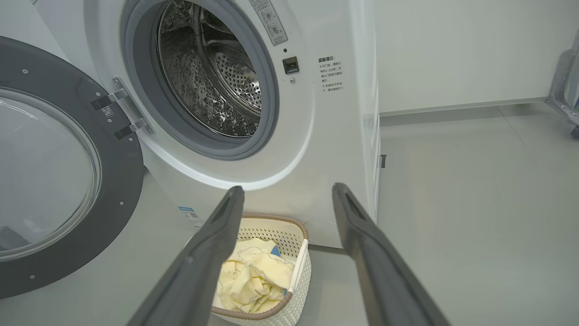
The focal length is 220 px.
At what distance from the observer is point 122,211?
0.49 metres

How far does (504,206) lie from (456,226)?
5.40 inches

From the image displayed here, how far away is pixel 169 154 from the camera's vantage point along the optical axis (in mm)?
562

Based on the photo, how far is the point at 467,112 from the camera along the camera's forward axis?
88.8cm

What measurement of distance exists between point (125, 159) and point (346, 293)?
560mm

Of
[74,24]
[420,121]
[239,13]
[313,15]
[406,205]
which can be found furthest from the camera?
[420,121]

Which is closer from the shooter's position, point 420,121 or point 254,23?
point 254,23

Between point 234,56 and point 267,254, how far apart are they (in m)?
0.53

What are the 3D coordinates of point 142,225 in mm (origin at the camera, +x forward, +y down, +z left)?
(890, 255, 581)

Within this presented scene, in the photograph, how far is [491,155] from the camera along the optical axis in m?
0.68

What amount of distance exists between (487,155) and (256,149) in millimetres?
722

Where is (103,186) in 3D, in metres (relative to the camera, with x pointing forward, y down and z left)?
(0.457, 0.052, 0.381)

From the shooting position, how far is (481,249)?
0.47m

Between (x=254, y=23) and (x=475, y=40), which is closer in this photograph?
(x=254, y=23)

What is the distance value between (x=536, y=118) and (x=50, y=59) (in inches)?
53.16

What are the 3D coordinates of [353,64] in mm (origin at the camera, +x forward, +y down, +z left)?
(284, -123, -83)

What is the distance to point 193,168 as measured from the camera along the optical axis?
22.33 inches

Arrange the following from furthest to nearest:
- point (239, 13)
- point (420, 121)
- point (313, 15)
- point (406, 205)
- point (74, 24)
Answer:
point (420, 121), point (406, 205), point (74, 24), point (239, 13), point (313, 15)

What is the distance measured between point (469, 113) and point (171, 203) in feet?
4.19

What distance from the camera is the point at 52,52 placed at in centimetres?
43.4

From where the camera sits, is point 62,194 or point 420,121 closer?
point 62,194

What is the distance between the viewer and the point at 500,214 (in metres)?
0.52

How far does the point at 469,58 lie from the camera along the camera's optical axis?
2.372ft
